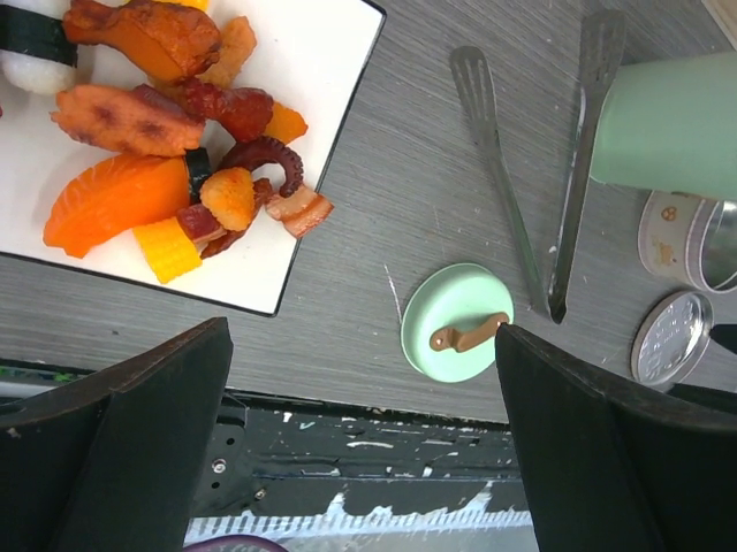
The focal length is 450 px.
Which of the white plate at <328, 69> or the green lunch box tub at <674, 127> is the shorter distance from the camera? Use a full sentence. Looking at the white plate at <328, 69> and the green lunch box tub at <674, 127>, the camera sits closer to the white plate.
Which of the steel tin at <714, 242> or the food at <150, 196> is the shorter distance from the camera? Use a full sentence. Looking at the steel tin at <714, 242> and the food at <150, 196>, the camera sits closer to the food.
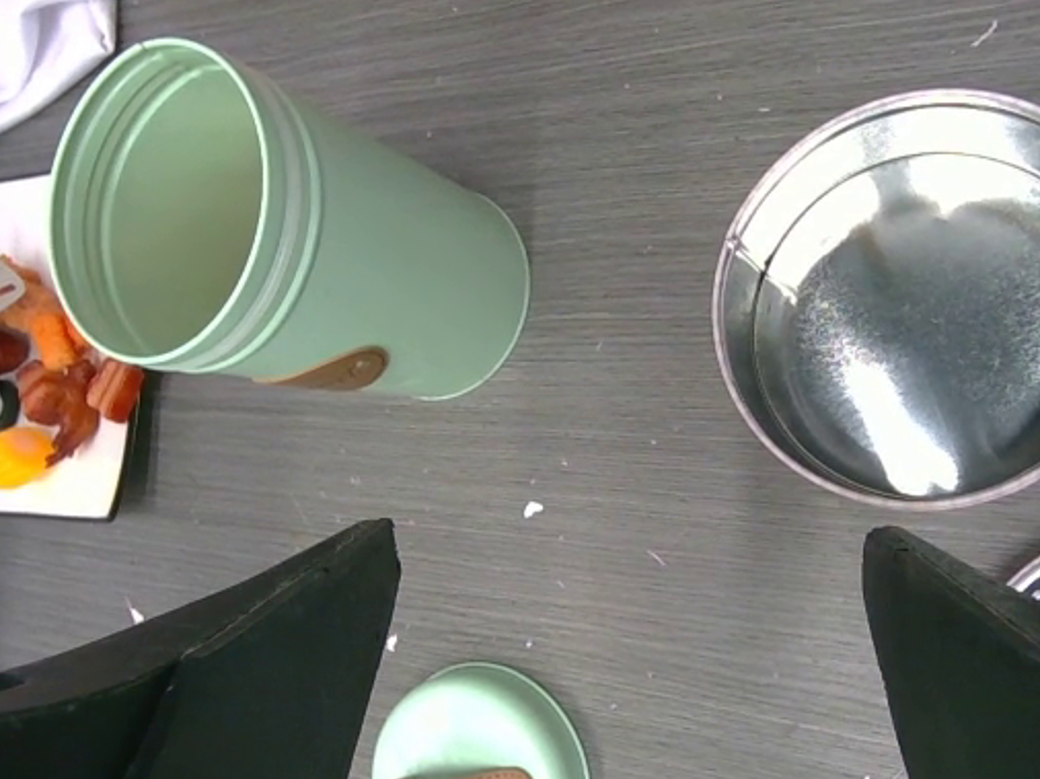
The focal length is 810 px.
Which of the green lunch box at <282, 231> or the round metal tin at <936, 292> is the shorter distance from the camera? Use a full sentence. Looking at the green lunch box at <282, 231> and the round metal tin at <936, 292>, the camera sits closer to the green lunch box.
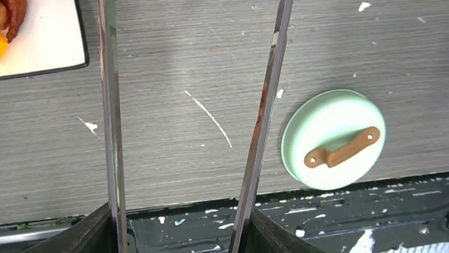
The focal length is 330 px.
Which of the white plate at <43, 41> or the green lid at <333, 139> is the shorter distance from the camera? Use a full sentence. Looking at the white plate at <43, 41> and the green lid at <333, 139>, the camera sits closer to the white plate.
